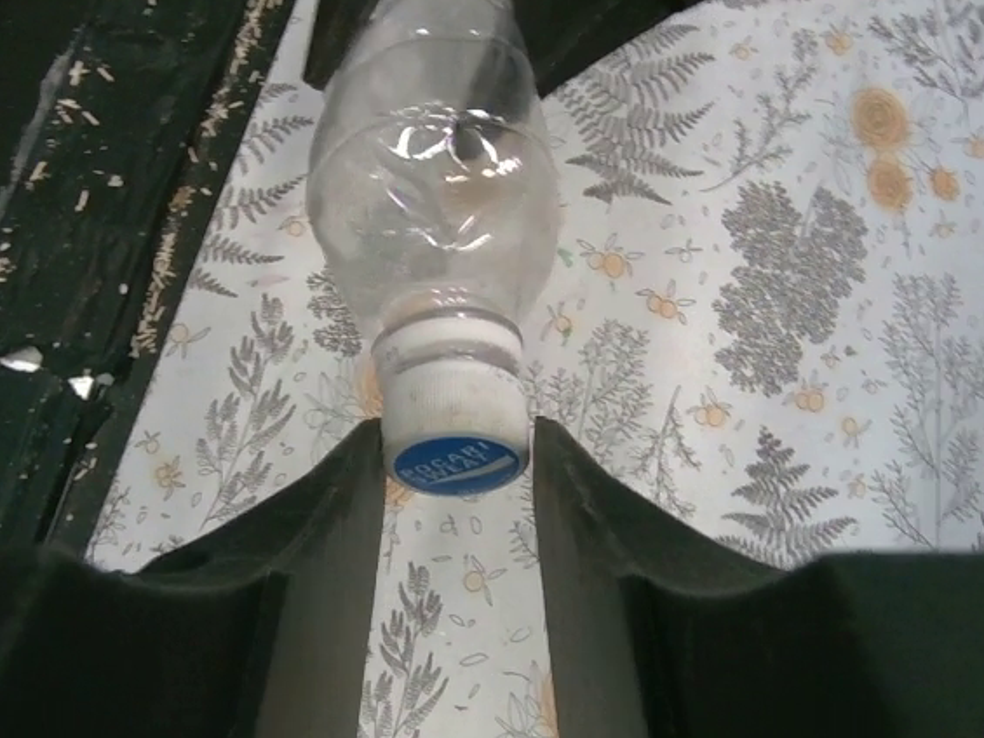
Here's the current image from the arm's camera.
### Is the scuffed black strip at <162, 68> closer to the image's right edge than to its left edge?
no

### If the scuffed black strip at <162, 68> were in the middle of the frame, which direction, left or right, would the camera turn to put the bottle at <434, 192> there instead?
right

